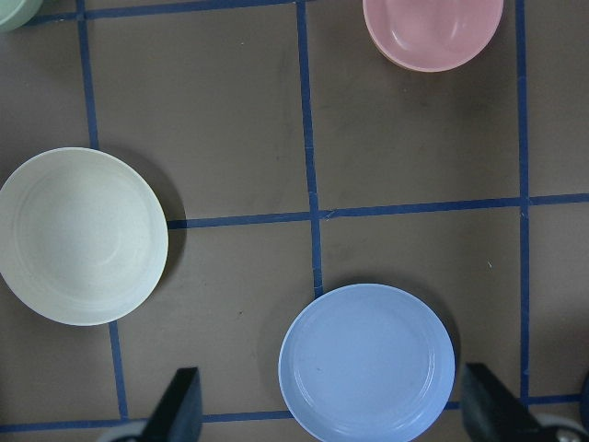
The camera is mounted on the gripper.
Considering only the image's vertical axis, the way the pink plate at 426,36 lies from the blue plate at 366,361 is up.
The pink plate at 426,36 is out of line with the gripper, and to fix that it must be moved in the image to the left.
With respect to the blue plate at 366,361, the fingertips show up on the left side of the frame.
